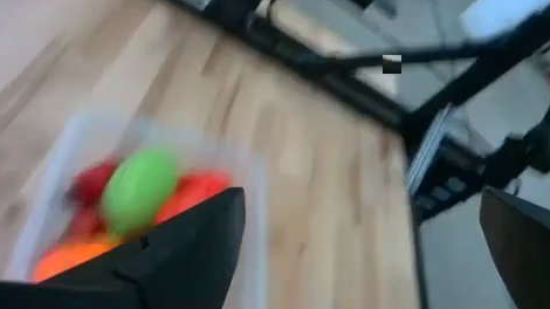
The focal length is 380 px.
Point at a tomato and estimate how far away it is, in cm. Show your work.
Pixel: (90, 182)
Edge pixels: (80, 202), (101, 163)
Apparent size = √((101 − 80)² + (202 − 163)²) = 44 px
Actual size ≈ 3.6 cm
Depth = focal length × actual size ÷ apparent size = 380 × 3.6 ÷ 44 = 31.1 cm
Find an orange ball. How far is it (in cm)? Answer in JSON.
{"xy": [67, 255], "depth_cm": 25.2}
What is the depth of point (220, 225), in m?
0.087
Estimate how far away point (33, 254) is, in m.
0.278
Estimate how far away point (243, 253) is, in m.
0.382
